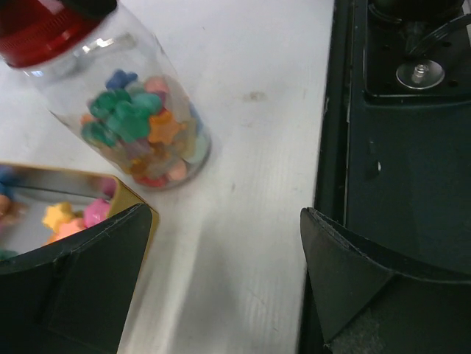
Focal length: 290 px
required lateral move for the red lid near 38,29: left
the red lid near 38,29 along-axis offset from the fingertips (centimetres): 4
